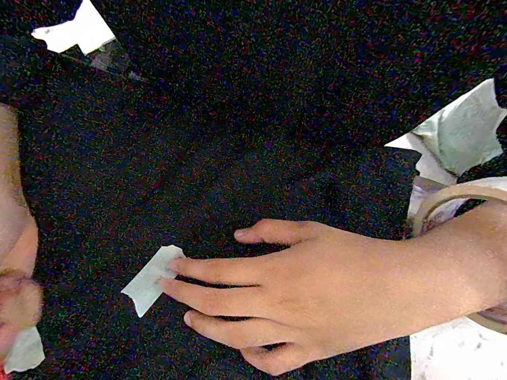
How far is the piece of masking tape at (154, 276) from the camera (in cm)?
20.5
